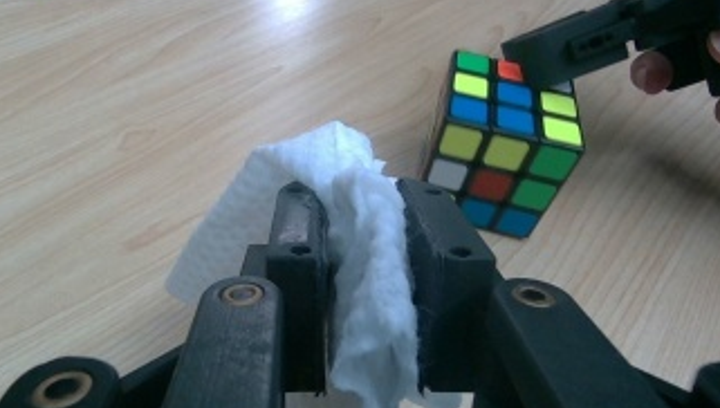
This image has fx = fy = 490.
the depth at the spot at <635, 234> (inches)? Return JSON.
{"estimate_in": 9.9}
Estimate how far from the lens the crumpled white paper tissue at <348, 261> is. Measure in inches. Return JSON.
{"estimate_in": 3.5}
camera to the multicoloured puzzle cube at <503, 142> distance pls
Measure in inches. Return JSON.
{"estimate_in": 7.9}
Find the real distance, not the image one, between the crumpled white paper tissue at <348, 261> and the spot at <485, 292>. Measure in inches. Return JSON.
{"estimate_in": 1.0}
